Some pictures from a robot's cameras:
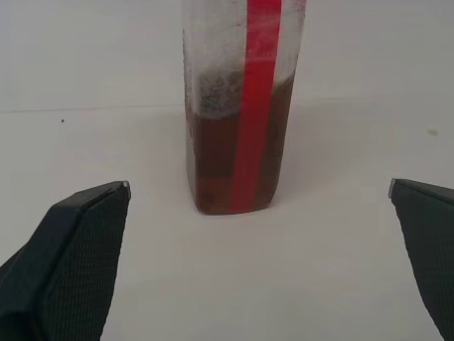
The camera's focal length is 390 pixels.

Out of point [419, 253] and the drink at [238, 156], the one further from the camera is the drink at [238, 156].
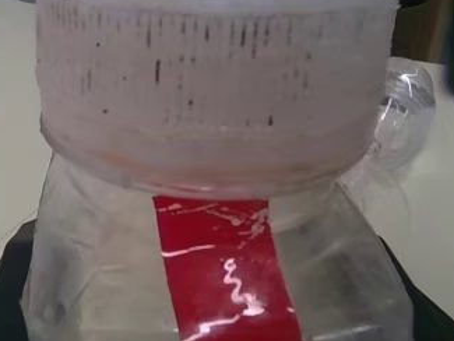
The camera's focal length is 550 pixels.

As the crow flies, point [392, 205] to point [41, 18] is 0.317 m.
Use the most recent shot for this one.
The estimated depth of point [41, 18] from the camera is 0.061 m.
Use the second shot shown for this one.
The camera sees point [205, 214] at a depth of 0.062 m.
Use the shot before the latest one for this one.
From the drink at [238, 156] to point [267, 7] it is 0.064 m.
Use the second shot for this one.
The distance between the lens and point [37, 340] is 0.059 m.
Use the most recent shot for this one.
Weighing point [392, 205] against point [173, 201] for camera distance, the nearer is point [173, 201].
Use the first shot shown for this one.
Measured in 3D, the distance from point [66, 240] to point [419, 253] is 0.075 m.
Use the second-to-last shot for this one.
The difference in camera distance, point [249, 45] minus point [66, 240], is 0.076 m.
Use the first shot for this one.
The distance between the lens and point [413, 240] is 0.092 m.
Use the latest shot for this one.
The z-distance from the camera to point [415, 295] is 0.074 m.
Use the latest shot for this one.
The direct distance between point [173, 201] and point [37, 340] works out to 0.022 m.
